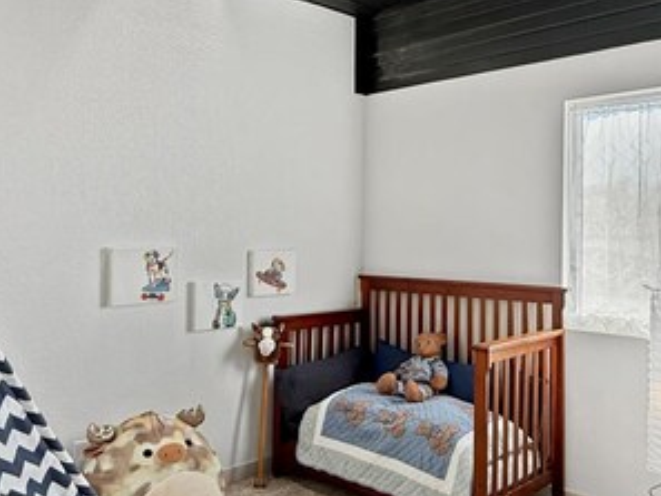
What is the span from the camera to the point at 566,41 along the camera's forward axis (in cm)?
336

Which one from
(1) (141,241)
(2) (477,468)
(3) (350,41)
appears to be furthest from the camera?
(3) (350,41)

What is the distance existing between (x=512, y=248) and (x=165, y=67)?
2005 mm

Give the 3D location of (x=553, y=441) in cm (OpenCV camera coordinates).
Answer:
(108, 92, 344)

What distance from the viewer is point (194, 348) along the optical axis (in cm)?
377

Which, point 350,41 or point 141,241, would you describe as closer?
point 141,241

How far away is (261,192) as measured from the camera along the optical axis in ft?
13.1

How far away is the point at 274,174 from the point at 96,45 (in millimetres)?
1176

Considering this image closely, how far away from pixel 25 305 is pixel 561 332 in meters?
2.45

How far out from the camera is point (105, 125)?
3399mm

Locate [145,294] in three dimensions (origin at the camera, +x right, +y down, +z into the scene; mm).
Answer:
(-883, 215, 3550)

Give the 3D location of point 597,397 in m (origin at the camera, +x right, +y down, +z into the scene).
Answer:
(1.27, 0.70, 3.34)

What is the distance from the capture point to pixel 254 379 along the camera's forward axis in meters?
4.01

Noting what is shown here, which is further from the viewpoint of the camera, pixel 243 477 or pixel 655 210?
pixel 243 477

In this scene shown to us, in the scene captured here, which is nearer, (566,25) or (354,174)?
(566,25)

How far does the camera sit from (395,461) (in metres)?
3.27

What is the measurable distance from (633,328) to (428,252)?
50.5 inches

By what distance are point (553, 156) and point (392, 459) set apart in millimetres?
1651

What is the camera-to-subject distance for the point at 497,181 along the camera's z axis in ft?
12.3

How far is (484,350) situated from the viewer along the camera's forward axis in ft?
9.62

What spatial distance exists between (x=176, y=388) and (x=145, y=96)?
146cm

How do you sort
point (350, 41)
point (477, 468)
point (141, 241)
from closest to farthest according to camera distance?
point (477, 468), point (141, 241), point (350, 41)

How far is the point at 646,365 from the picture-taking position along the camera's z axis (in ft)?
10.4
